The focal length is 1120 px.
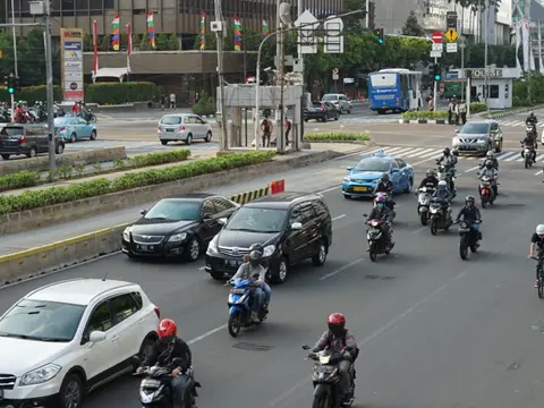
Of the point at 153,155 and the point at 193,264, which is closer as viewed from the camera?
the point at 193,264

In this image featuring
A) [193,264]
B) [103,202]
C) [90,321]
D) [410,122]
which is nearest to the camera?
[90,321]

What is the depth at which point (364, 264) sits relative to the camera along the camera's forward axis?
2549cm

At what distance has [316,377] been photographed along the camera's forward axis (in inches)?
526

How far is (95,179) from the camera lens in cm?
3535

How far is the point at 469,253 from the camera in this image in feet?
87.3

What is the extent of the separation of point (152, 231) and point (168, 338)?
1264 cm

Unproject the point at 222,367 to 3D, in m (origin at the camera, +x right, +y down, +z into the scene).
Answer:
(-0.72, 2.39, 16.37)

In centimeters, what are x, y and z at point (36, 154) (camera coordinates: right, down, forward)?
(-1113, -233, 5285)

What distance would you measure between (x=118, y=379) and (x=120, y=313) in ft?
3.14

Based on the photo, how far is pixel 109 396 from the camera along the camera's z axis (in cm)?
1492

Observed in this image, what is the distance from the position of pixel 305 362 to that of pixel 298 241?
24.3ft

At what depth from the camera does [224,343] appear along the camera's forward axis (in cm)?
1787

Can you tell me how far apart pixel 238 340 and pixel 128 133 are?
54.1 meters

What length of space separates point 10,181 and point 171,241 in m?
12.2

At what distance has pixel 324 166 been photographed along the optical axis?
50040mm

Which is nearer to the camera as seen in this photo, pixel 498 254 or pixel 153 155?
pixel 498 254

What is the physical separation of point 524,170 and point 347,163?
788 centimetres

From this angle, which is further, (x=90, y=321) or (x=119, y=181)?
(x=119, y=181)

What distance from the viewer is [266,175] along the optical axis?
4591 cm

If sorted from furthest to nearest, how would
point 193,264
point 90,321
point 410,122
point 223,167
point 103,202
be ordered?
point 410,122 > point 223,167 > point 103,202 > point 193,264 > point 90,321

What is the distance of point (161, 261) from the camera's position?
2587 centimetres

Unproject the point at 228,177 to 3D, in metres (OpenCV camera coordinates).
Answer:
(-1.65, -1.01, 42.35)
